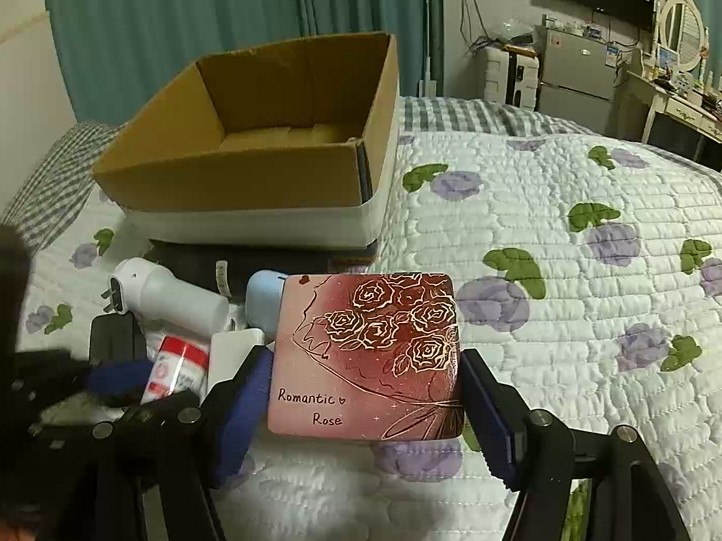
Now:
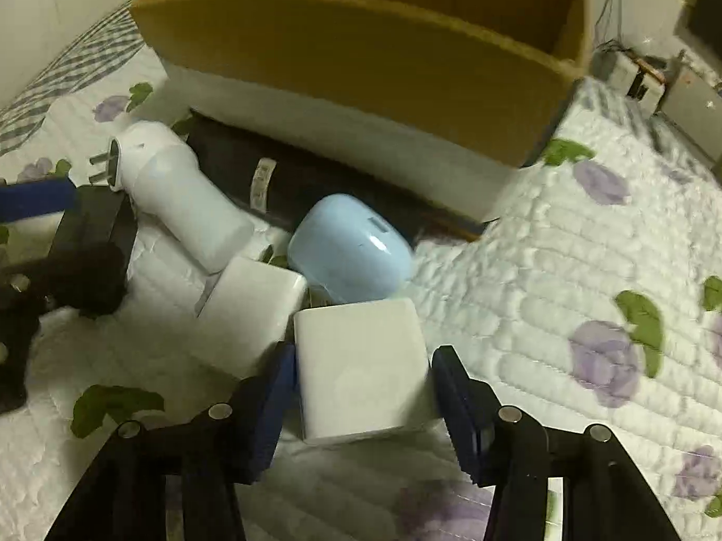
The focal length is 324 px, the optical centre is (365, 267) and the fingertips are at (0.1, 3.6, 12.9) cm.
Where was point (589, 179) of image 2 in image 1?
[445, 186]
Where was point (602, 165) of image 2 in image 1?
[455, 171]
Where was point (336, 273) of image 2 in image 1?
[280, 319]
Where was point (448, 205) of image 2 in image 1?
[339, 245]
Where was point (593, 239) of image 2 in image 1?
[455, 228]
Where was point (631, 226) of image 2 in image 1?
[487, 205]
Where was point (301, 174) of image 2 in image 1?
[247, 262]
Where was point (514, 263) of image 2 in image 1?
[402, 268]
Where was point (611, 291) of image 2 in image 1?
[478, 257]
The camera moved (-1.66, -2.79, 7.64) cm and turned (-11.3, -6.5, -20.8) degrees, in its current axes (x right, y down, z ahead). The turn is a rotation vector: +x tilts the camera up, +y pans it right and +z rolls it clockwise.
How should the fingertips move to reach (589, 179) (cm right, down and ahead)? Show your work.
Match in image 1: (445, 186)
Lens distortion: too large to triangulate
Estimated depth: about 16.5 cm
Right of the camera: about 14.3 cm
Down from the camera: about -5.6 cm
Offset = (right, down, depth) - fingertips = (14.3, -5.6, 16.5) - (0.1, 3.6, 12.9) = (14.2, -9.2, 3.6) cm
Would the fingertips close on that exact spot? no
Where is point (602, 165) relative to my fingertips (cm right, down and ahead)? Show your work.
Match in image 1: (455, 171)
Lens distortion: too large to triangulate
Estimated depth: about 17.1 cm
Right of the camera: about 16.3 cm
Down from the camera: about -7.0 cm
Offset = (right, down, depth) - fingertips = (16.3, -7.0, 17.1) - (0.1, 3.6, 12.9) = (16.2, -10.6, 4.2) cm
Would the fingertips close on that exact spot? no
